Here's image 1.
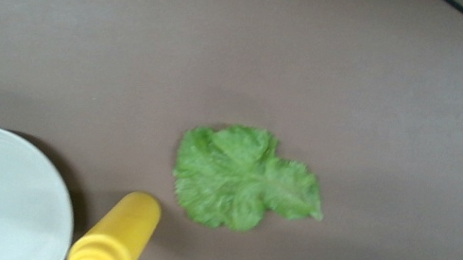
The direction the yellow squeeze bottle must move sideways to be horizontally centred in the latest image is right.
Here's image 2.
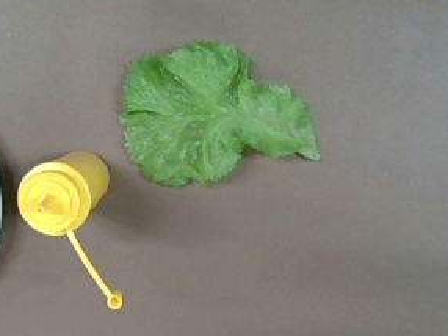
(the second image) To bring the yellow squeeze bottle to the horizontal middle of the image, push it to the right.
